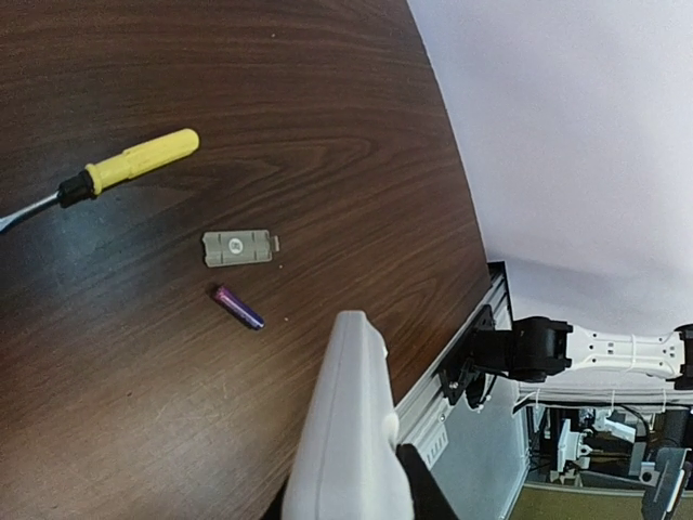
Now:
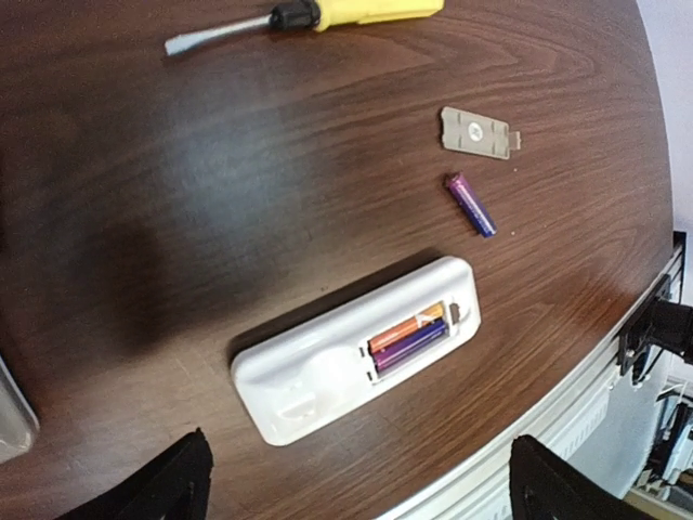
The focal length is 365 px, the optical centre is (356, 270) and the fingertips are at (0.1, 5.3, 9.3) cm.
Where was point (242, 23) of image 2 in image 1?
[37, 202]
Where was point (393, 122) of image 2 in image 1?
[163, 256]
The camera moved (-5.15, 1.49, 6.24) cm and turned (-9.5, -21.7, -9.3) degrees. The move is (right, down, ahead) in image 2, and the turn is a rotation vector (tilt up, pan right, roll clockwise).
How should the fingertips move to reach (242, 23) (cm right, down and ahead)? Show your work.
Same point in image 1: (37, 202)
Lens distortion: too large to triangulate
Depth by eye ~ 12.5 cm
Right of the camera ~ -4.8 cm
Down from the camera ~ -10.4 cm
Offset = (right, down, depth) - fingertips = (-4.8, -10.4, 12.5) - (0.1, 5.3, 9.3) = (-4.9, -15.7, 3.2) cm
Between the fingers? no
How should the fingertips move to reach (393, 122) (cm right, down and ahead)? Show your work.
Same point in image 1: (163, 256)
Lens distortion: too large to triangulate
Depth by eye ~ 17.4 cm
Right of the camera ~ 1.9 cm
Down from the camera ~ -7.5 cm
Offset = (right, down, depth) - fingertips = (1.9, -7.5, 17.4) - (0.1, 5.3, 9.3) = (1.8, -12.8, 8.1) cm
Between the fingers? no
